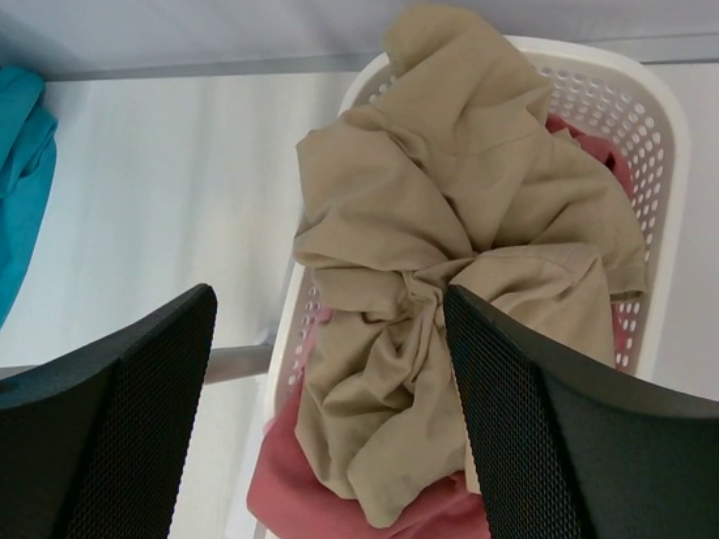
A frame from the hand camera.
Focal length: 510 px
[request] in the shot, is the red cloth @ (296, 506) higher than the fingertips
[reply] nope
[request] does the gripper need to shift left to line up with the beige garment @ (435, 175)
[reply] nope
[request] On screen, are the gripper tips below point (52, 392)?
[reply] nope
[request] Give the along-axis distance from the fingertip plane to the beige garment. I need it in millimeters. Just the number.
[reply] 161
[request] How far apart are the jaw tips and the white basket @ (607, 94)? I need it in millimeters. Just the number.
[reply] 301
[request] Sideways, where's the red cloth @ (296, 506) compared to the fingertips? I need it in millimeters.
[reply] 24 to the left
